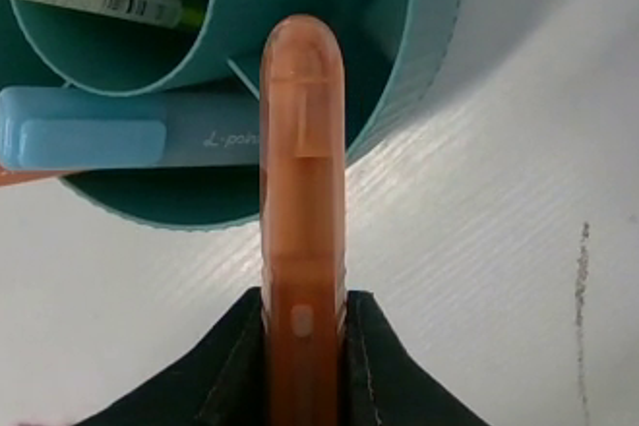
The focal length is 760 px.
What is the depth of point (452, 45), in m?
0.282
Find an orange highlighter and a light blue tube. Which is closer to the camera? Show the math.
Orange highlighter: at (303, 62), depth ≈ 10.8 cm
Light blue tube: at (47, 128), depth ≈ 20.1 cm
Depths: 10.8 < 20.1
Answer: orange highlighter
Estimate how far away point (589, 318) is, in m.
0.293
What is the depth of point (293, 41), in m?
0.110
